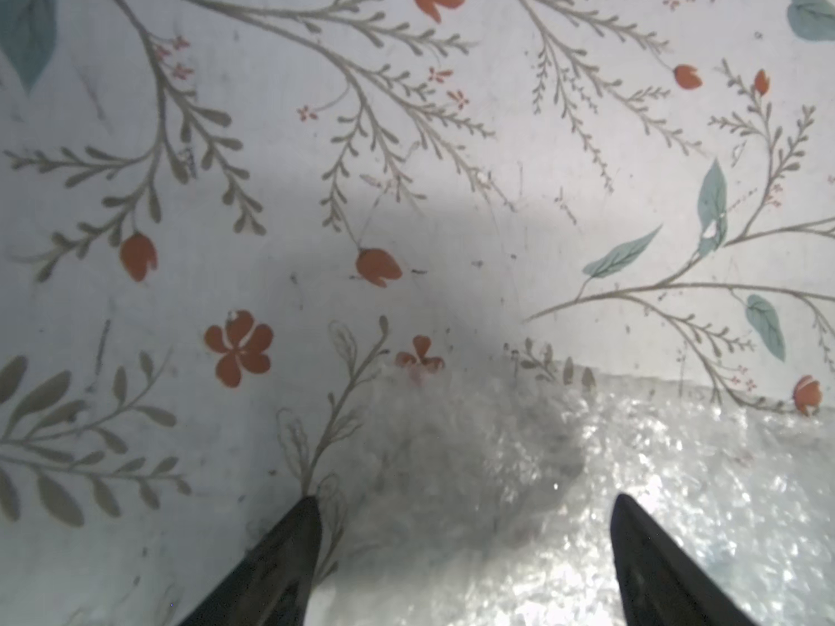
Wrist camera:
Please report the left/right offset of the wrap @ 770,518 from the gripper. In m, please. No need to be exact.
0.10 meters to the right
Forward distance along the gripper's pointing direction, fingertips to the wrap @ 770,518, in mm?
about 17 millimeters
